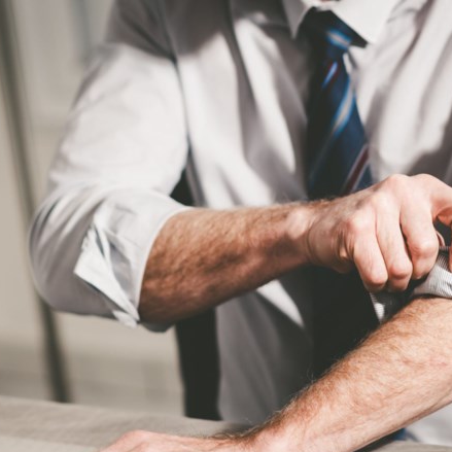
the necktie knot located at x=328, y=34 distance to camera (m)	1.32
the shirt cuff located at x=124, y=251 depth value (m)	1.30
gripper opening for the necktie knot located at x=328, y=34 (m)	0.05
